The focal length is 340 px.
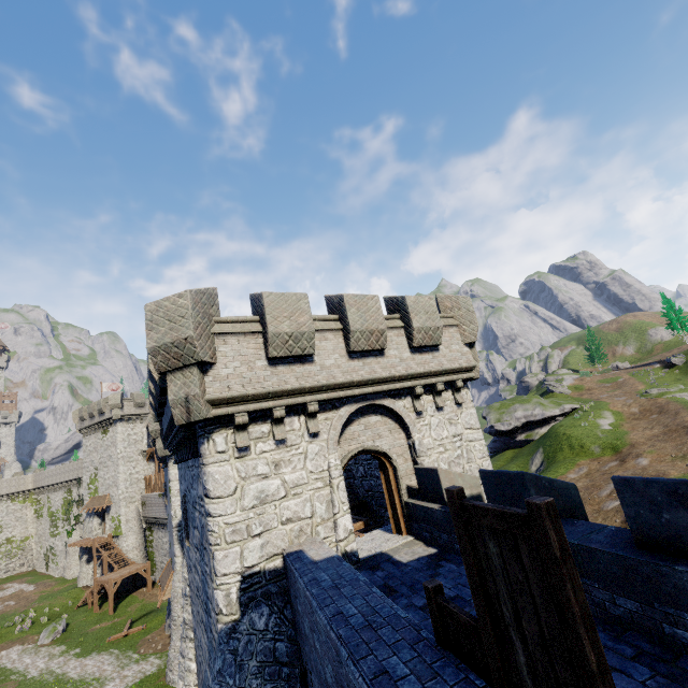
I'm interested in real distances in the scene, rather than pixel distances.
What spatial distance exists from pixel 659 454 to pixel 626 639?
3807 centimetres

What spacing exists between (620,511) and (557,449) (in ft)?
51.4

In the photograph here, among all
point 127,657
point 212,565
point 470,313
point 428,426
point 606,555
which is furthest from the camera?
point 127,657

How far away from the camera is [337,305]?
36.2ft

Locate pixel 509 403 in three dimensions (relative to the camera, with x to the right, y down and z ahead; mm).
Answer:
(27357, 9891, 57031)

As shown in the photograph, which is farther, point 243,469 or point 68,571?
point 68,571

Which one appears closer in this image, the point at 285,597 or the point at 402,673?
the point at 402,673

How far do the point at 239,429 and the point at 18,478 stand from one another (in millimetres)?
78054

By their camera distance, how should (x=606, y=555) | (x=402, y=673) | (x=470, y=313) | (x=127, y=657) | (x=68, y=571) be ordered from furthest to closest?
(x=68, y=571) → (x=127, y=657) → (x=470, y=313) → (x=606, y=555) → (x=402, y=673)

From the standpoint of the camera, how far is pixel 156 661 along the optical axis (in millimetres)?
24703

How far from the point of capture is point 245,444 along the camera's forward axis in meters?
8.73

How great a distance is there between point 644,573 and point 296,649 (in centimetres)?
710

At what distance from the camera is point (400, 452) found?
11.4m

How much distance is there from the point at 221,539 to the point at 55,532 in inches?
2781

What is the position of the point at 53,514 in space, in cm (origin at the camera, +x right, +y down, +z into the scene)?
(-4850, 2842, 5738)

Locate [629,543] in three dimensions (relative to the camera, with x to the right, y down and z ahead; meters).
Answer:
(4.23, 2.96, 5.10)

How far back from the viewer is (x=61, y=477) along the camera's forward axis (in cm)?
5619

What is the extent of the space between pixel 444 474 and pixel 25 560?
268 feet

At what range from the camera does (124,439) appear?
44.7 metres

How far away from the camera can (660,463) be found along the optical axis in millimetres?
30594

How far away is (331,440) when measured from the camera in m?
9.97

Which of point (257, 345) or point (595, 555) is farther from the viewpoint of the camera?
point (257, 345)

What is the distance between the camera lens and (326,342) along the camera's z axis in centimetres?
1044
